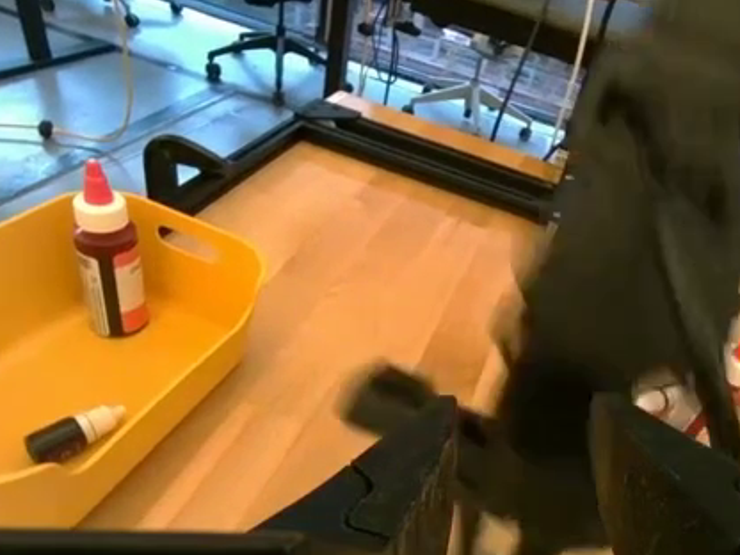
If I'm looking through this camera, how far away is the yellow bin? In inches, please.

13.5 inches

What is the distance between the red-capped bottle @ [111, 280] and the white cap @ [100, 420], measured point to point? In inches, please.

3.6 inches

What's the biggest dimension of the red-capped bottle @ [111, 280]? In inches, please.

4.5 inches

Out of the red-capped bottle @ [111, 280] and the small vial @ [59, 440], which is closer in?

the small vial

